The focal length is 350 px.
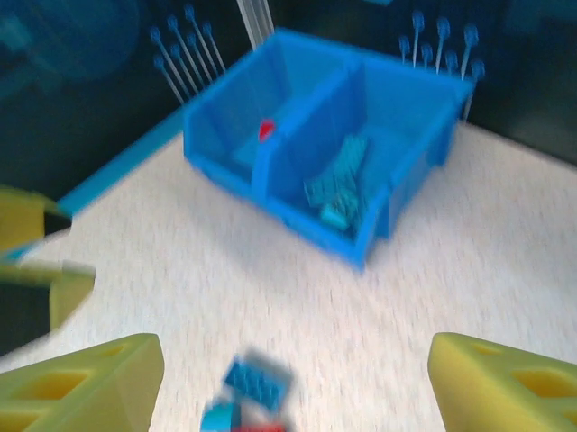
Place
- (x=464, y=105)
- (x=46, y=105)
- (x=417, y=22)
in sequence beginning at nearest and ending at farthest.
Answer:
(x=417, y=22) < (x=464, y=105) < (x=46, y=105)

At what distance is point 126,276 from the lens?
0.49 meters

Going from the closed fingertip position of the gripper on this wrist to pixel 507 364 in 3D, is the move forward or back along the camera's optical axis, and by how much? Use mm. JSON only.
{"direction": "back", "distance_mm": 22}

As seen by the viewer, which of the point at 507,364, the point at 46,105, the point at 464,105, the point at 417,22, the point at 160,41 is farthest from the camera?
the point at 160,41

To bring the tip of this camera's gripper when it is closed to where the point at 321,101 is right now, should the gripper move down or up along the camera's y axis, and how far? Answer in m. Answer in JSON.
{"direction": "up", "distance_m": 0.180}

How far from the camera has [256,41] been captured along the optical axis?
712 millimetres

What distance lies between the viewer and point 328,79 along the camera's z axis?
1.478ft

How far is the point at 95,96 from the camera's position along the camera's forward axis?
571mm

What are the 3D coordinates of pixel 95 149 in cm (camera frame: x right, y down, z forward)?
(-34.4, -12.3, 61.8)

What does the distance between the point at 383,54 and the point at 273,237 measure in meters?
0.33

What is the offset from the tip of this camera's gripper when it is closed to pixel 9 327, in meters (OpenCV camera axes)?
(-0.155, 0.025, 0.099)

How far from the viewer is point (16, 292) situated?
0.19 metres

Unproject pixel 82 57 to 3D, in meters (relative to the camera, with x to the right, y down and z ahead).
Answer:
(-0.314, -0.247, 0.529)

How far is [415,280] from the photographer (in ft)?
1.32

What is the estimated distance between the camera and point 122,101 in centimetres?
60.5

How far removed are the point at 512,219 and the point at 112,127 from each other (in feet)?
2.08

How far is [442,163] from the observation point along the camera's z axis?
0.47 m

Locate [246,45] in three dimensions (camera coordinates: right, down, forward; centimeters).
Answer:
(-8.8, -35.7, 71.9)

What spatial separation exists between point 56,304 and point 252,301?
25.0cm

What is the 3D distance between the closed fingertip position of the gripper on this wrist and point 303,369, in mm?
311

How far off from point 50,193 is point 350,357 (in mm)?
566

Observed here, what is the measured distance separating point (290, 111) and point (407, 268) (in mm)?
335

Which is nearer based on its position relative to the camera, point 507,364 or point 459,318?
point 507,364

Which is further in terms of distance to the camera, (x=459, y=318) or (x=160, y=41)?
(x=160, y=41)

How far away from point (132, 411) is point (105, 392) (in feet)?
0.04

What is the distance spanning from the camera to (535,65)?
39.0 cm

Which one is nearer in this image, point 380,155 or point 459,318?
point 459,318
